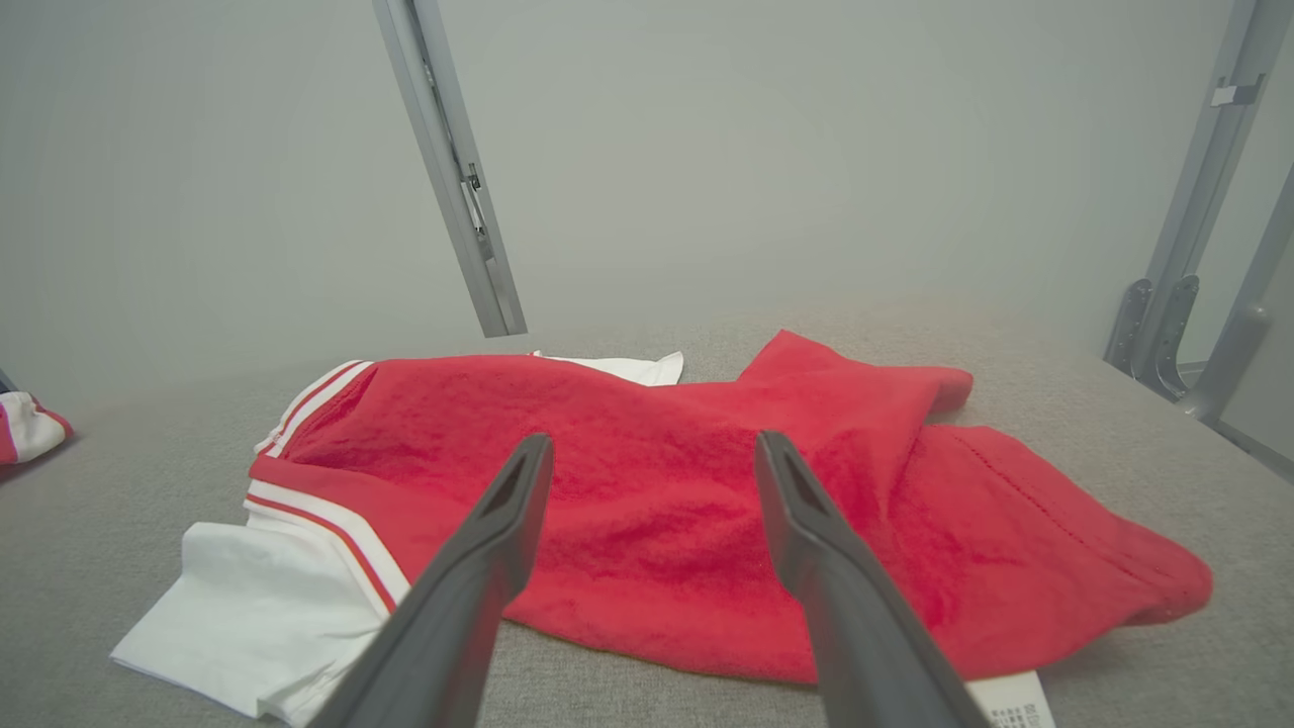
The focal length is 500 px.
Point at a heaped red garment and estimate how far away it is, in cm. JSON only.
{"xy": [1022, 567], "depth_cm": 16.6}
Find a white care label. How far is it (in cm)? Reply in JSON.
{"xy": [1008, 696], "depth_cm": 14.9}
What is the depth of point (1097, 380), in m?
0.305
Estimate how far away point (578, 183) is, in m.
0.694
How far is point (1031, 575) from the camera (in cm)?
16.2
